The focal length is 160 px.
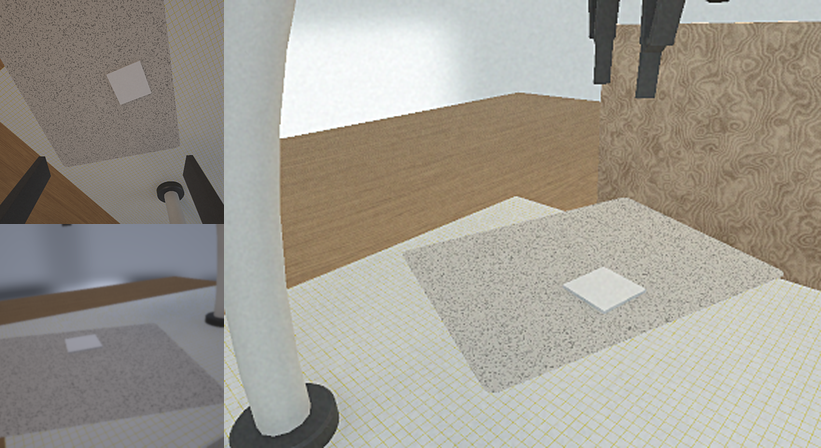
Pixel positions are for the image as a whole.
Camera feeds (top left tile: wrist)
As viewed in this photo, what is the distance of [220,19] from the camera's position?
29.1 cm

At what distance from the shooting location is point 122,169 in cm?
50.0

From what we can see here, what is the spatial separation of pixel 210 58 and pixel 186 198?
1.589 ft

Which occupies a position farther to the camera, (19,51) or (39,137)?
(39,137)

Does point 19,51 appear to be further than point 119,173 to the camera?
No

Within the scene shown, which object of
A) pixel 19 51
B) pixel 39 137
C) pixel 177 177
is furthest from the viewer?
pixel 177 177

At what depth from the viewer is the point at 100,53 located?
13.56 inches

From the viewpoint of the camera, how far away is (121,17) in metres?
0.309

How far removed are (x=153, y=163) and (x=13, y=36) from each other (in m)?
0.478

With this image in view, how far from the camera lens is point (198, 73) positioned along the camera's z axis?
342 millimetres

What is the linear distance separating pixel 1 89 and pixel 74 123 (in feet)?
0.625

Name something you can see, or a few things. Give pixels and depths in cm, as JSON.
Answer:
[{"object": "tile", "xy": [129, 82], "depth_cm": 36.2}]

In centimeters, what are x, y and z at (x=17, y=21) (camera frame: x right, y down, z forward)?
(-18.5, -18.0, 33.3)

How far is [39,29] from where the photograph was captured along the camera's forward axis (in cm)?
33.5

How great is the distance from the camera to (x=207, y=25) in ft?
0.977

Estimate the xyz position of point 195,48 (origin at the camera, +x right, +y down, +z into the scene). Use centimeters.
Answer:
(17.7, -13.3, 31.9)

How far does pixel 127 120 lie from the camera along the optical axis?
415 mm

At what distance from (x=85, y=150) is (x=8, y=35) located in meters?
0.329
